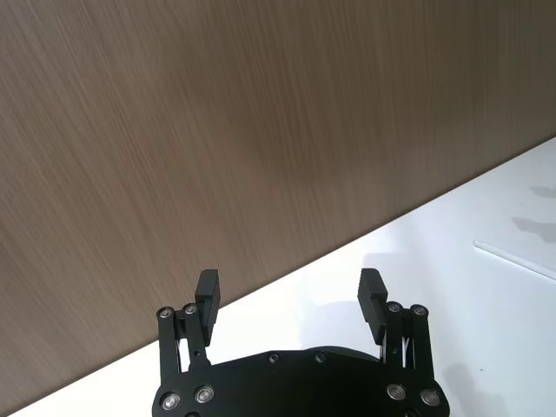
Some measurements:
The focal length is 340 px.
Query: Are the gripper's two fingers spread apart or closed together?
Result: Spread apart
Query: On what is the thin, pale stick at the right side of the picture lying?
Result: On the white surface
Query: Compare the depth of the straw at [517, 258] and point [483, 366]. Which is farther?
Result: The straw at [517, 258]
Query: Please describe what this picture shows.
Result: A black two-fingered gripper is seen above a white surface bearing a thin, pale stick, beside a brown area with a wood-grain pattern.
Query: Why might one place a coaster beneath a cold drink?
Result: A coaster catches condensation and helps to prevent water marks on the furniture.
